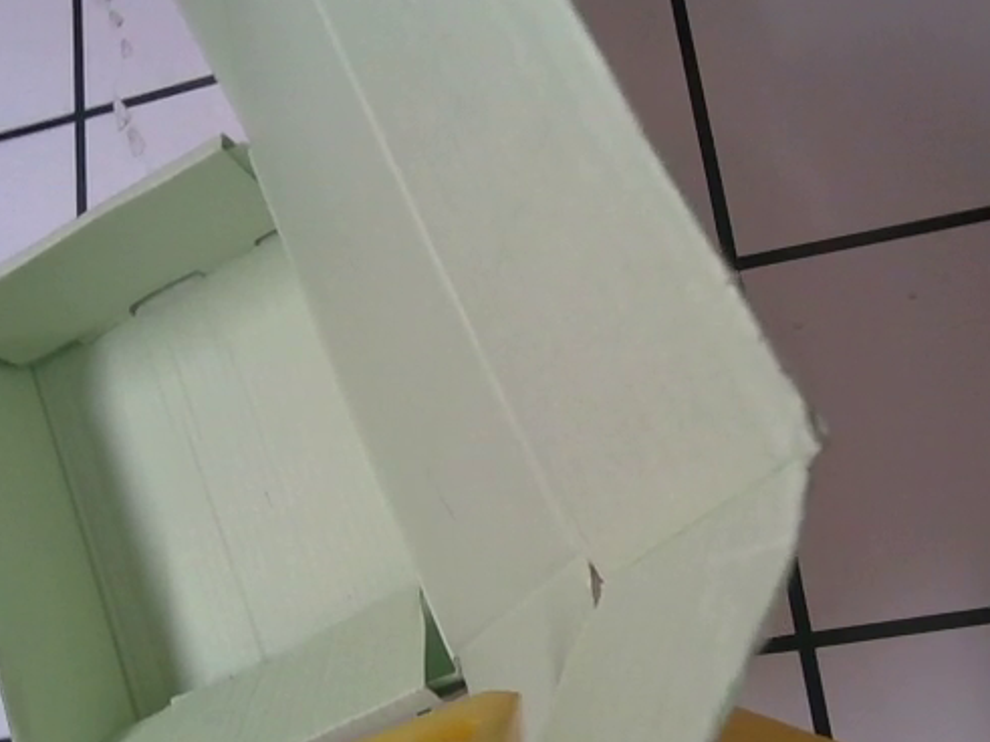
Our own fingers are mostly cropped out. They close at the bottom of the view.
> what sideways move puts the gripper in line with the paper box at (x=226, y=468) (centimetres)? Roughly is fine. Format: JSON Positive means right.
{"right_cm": -10}
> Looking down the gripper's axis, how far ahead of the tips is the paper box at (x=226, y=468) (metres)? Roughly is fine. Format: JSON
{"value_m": 0.14}
